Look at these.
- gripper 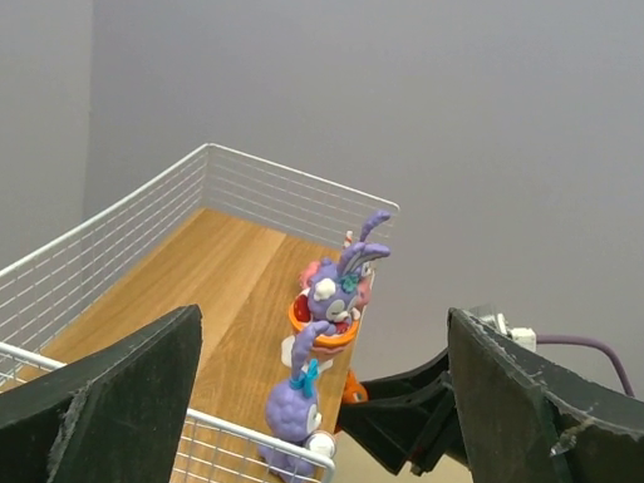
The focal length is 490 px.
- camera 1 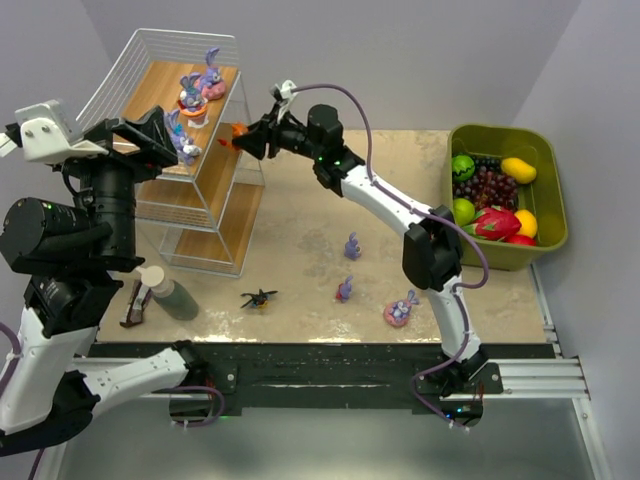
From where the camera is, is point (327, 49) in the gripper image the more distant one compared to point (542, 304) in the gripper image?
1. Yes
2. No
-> 2
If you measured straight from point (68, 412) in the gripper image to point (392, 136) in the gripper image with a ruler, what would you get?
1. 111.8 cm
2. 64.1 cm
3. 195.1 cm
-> 2
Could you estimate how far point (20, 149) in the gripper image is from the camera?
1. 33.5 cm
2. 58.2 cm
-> 2
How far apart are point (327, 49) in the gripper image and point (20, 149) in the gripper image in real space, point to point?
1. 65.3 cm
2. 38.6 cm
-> 2
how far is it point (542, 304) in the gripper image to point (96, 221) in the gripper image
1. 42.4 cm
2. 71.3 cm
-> 2
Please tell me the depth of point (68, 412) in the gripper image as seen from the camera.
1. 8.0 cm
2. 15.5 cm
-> 1
